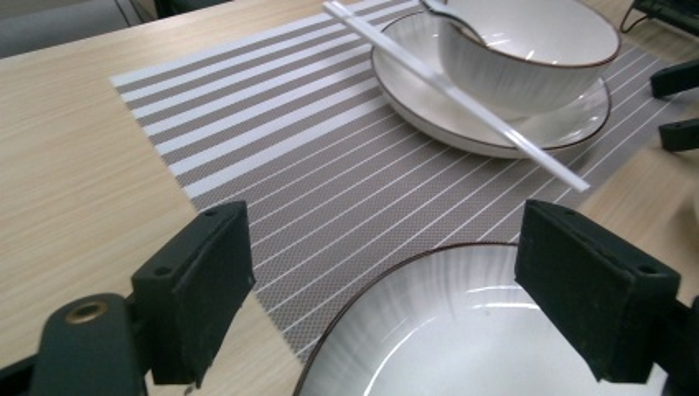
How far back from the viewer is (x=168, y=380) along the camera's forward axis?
6.7 cm

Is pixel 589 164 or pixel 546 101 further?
pixel 589 164

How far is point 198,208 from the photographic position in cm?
21.6

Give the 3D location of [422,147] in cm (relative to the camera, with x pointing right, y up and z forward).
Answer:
(5.3, 3.7, 26.1)

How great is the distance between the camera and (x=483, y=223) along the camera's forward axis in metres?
0.224

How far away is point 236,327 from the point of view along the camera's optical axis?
176 mm

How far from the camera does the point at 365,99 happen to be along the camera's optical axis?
11.42 inches

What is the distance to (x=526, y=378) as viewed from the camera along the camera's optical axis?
0.162 m

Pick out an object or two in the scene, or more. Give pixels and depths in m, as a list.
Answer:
- large plate [497, 330]: 0.169 m

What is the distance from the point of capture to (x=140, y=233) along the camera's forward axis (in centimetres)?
20.3

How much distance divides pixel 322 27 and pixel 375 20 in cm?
5.8

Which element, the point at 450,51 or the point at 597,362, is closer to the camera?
the point at 597,362

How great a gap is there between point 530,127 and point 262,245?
0.214 meters

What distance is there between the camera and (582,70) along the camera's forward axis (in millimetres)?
205

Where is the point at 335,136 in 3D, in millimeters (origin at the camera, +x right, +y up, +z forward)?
(-11, 45, 262)

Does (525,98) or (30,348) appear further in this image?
(525,98)

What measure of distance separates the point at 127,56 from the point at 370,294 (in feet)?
0.980

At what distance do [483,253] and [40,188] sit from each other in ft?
0.847
